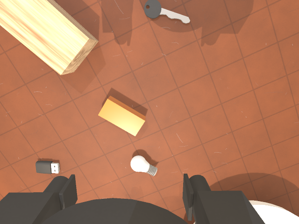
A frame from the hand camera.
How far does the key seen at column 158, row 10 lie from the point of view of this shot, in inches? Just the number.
8.4
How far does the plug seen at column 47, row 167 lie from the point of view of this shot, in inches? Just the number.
10.2
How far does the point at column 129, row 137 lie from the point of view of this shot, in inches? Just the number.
10.1
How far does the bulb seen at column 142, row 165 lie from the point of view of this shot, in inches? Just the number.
9.7
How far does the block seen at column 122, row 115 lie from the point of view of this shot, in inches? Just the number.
9.1
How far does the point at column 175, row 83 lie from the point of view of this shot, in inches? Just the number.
9.3
